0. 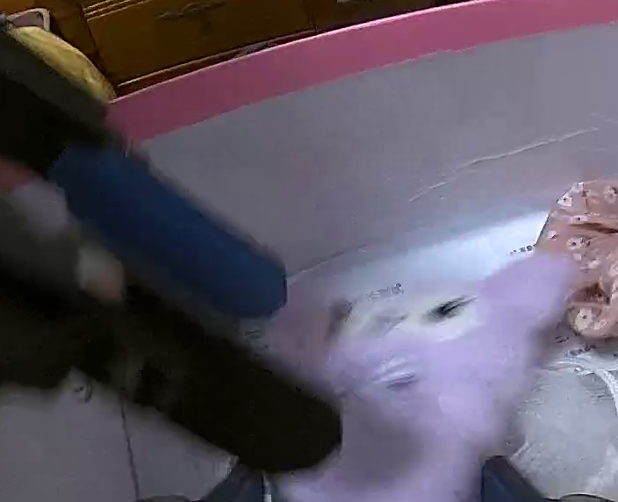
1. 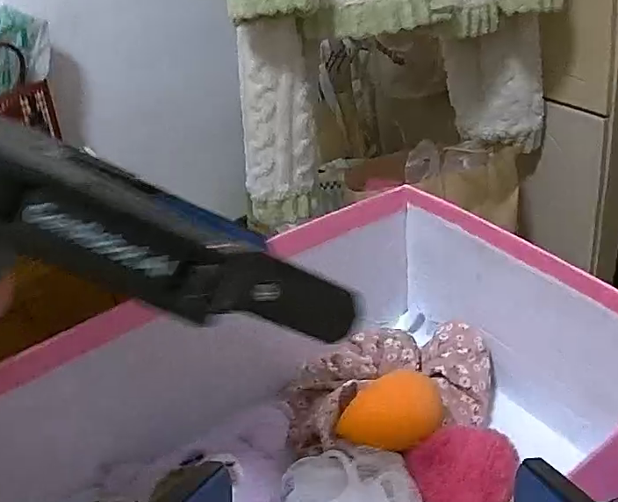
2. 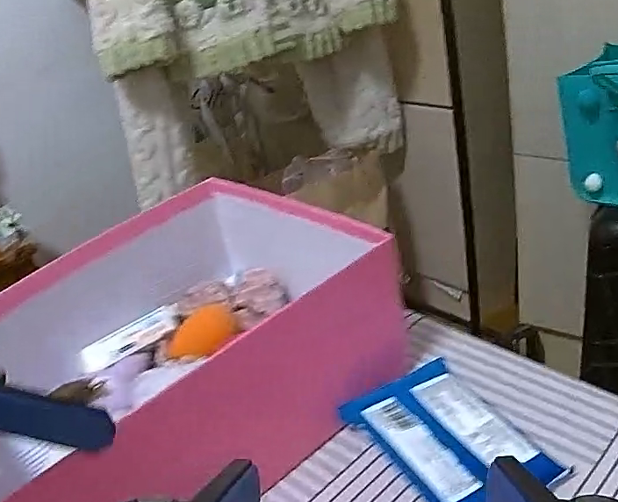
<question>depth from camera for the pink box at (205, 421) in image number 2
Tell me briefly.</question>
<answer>Maybe 32.0 centimetres.</answer>
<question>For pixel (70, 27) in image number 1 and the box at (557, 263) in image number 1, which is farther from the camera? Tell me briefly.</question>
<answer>Pixel (70, 27) in image number 1.</answer>
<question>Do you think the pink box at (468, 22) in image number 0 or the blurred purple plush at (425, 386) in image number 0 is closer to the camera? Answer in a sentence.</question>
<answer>The blurred purple plush sits closer.</answer>
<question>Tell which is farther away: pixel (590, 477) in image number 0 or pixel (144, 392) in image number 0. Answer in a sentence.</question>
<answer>Pixel (590, 477) in image number 0 is more distant.</answer>
